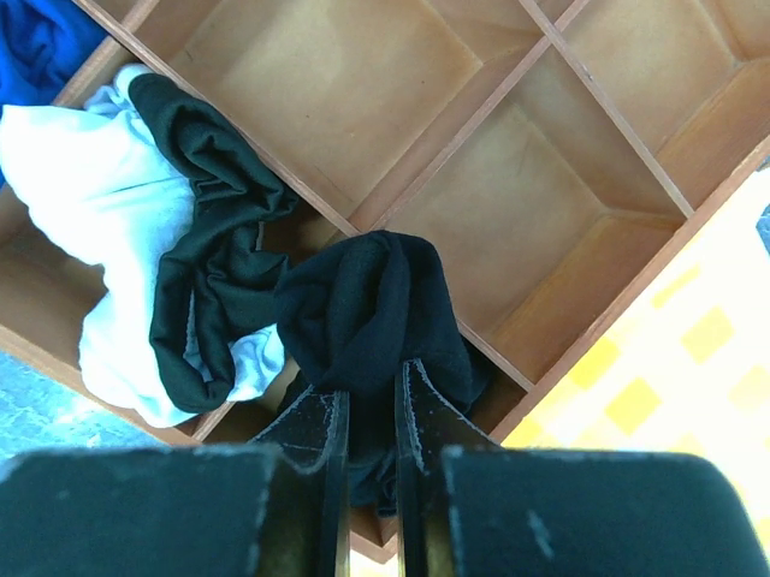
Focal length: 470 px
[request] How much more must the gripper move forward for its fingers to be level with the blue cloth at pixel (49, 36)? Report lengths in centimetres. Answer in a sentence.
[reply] The along-axis distance from the fingertips to the blue cloth at pixel (49, 36) works out to 3.8 cm.
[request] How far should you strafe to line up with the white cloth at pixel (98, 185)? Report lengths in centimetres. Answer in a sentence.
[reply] Taken left-right from the claw, the white cloth at pixel (98, 185) is located 7.1 cm left.
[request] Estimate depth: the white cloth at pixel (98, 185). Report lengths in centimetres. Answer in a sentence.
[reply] The white cloth at pixel (98, 185) sits 12.0 cm from the camera.
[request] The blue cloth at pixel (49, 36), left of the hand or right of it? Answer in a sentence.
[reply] To reach the blue cloth at pixel (49, 36), the hand has to go left.
